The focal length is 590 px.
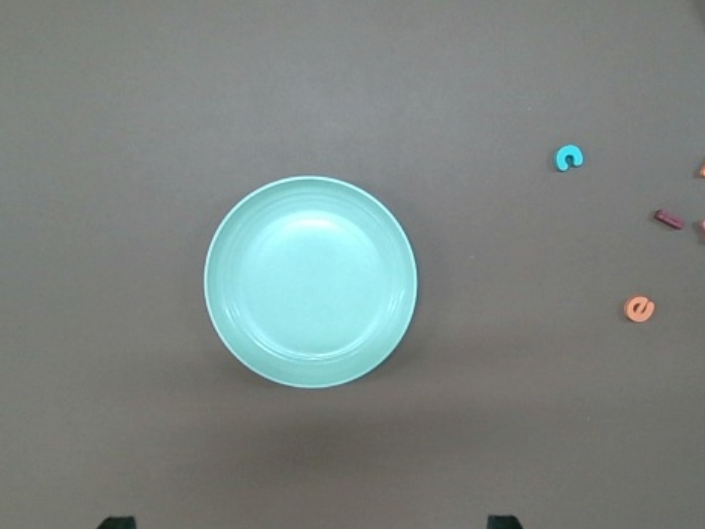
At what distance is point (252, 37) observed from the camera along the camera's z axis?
55.5 centimetres

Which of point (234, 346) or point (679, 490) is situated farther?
point (679, 490)

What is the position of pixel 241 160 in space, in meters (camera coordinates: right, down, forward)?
(-0.104, -0.097, 0.564)

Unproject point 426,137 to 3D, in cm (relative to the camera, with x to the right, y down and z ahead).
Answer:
(6.9, -11.8, 56.4)

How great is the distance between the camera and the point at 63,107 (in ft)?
1.830

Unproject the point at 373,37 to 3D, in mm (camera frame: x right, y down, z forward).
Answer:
(19, -208, 557)

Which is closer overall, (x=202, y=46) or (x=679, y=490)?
(x=202, y=46)

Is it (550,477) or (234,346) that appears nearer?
(234,346)

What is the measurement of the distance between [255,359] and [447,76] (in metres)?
0.319

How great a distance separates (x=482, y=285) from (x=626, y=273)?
0.141 meters

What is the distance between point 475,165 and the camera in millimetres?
567

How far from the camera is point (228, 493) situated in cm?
58.8

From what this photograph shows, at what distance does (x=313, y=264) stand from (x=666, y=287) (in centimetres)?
34.6

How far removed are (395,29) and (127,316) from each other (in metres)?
0.372

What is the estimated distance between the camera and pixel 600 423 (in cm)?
58.7

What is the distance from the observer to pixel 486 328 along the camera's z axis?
0.579 m

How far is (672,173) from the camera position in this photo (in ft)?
1.868

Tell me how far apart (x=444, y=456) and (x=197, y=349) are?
0.886ft

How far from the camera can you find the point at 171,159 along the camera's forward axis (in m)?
0.563

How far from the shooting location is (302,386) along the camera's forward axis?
55.3cm

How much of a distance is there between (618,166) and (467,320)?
0.205 meters
